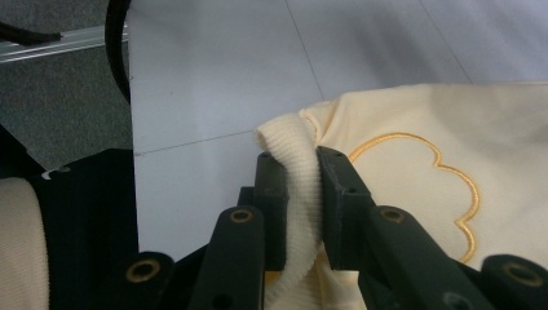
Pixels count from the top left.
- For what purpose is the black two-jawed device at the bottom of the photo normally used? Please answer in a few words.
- Gripping and holding objects
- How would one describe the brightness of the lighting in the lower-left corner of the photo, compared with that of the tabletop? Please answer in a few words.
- Darker than the tabletop
- is the spot seen at (297,187) nearer to camera compared to the point at (51,75)
(Y/N)
- Y.
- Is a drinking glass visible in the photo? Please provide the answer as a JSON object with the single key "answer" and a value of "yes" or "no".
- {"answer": "no"}
- Is the point at (544,206) more than 5 centimeters from where the picture was taken? (Y/N)
- Y.
- How much farther from the viewer is the point at (248,69) than the point at (443,116)?
- 3.7 centimeters.
